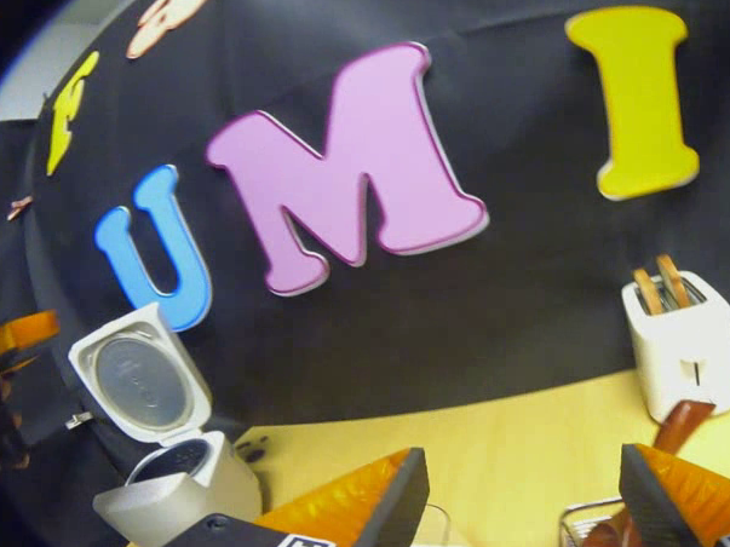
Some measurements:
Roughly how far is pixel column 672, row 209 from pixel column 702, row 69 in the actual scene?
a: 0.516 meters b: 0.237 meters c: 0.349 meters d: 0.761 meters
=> b: 0.237 meters
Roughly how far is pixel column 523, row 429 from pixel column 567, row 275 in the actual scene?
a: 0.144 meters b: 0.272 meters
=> b: 0.272 meters
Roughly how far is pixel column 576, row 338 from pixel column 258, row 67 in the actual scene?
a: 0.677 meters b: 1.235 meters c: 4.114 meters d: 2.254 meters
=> a: 0.677 meters
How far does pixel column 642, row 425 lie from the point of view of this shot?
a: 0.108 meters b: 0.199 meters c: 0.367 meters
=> c: 0.367 meters
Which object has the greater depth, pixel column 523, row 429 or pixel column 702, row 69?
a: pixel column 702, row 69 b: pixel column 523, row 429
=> b: pixel column 523, row 429
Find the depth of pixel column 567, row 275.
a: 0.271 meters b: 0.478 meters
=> b: 0.478 meters
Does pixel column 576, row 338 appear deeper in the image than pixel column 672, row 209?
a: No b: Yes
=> b: Yes
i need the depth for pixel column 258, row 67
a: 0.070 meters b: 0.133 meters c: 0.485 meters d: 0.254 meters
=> c: 0.485 meters
